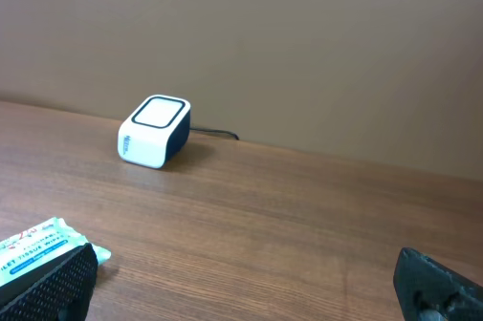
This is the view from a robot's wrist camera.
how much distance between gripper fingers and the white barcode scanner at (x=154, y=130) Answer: 17.0 inches
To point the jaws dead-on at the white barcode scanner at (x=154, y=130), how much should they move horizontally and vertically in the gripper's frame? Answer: 5.9 inches left, 4.3 inches down
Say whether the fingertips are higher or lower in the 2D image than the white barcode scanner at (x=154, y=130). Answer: lower
